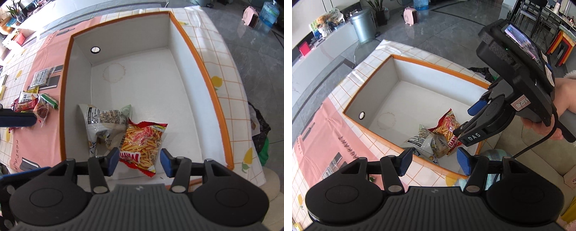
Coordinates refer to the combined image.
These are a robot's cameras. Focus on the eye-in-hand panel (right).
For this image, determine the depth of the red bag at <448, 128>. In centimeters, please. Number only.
28.0
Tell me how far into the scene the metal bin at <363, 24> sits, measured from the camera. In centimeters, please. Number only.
101.3
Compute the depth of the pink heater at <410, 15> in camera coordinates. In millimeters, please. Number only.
1219
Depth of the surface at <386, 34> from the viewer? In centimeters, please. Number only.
128.1
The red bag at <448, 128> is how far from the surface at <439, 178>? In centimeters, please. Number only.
11.4
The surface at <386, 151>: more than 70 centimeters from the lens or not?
No.
